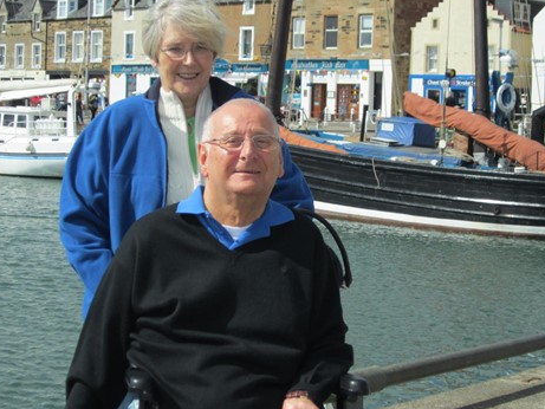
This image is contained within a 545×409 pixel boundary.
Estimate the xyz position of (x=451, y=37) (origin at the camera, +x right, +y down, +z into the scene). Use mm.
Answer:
(8221, -7703, 48565)

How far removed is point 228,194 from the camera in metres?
2.98

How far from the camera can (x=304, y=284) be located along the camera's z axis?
2.95m

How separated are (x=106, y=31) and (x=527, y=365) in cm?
5616

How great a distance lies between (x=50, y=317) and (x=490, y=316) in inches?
212

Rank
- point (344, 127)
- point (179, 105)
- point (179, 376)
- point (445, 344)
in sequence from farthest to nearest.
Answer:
point (344, 127), point (445, 344), point (179, 105), point (179, 376)

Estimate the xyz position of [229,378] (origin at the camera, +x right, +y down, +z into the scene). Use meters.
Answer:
(-0.11, 0.47, 2.86)

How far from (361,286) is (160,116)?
471 inches

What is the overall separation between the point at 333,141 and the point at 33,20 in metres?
47.1

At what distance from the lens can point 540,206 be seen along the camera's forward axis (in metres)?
20.4

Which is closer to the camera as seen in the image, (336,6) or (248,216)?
(248,216)

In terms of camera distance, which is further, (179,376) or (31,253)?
(31,253)

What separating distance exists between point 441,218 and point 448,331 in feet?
29.8

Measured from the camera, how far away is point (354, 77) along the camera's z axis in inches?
2013

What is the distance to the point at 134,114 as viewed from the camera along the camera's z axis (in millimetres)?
3381

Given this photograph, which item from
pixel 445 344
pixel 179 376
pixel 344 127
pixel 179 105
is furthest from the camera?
pixel 344 127

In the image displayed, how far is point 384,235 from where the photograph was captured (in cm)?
2081

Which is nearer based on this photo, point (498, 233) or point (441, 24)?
point (498, 233)

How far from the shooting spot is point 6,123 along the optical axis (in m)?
37.6

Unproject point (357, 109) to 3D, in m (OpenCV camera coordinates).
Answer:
(4.11, -4.59, 51.03)

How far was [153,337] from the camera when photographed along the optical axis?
2921 millimetres

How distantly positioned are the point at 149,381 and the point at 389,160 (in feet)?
61.8

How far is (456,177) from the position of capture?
20789 mm
